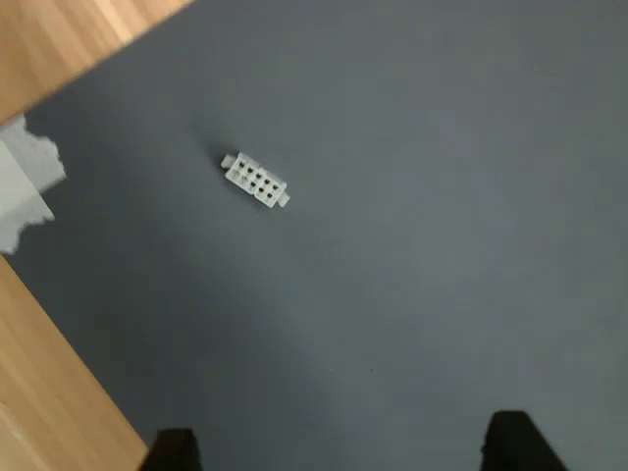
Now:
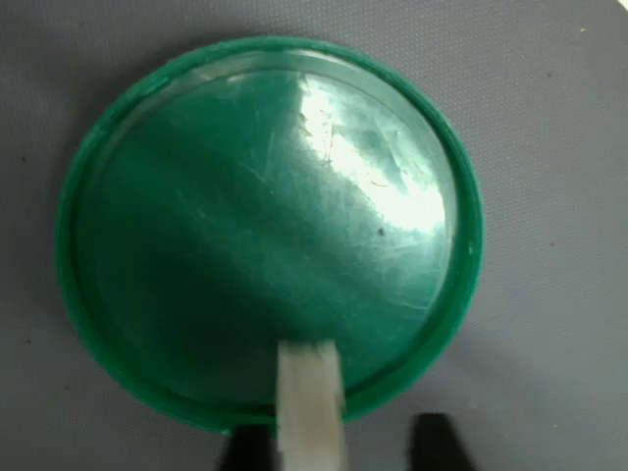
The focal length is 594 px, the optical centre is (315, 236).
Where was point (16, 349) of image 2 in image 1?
[610, 104]
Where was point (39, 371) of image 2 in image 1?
[613, 120]
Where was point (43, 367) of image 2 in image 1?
[615, 118]
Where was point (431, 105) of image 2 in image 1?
out of view
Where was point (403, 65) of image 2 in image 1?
out of view
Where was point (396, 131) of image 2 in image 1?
out of view
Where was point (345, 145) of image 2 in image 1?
out of view
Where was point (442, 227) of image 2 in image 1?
out of view
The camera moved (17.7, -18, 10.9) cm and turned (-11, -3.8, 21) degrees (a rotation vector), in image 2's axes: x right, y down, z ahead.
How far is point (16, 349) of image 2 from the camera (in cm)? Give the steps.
Same point in image 1: (610, 104)
Lens distortion: small
Corrected for the turn = (610, 104) rotated by (11, 3.8, -21) degrees = (589, -147)
Disparity in x = 589 - 16 = 573 px
Pixels from centre = 589 - 315 = 274 px
Depth = (focal length * move right - pixels from centre * move ahead) / disparity = (594 * 17.7 - 274 * 10.9) / 573 = (10513.8 - 2986.6) / 573 = 7527.2 / 573 = 13.1 cm
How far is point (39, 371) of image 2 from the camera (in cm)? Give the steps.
Same point in image 1: (613, 120)
Lens distortion: small
Corrected for the turn = (613, 120) rotated by (11, 3.8, -21) degrees = (598, -130)
Disparity in x = 598 - 39 = 559 px
Pixels from centre = 598 - 315 = 283 px
Depth = (focal length * move right - pixels from centre * move ahead) / disparity = (594 * 17.7 - 283 * 10.9) / 559 = (10513.8 - 3084.7) / 559 = 7429.1 / 559 = 13.3 cm
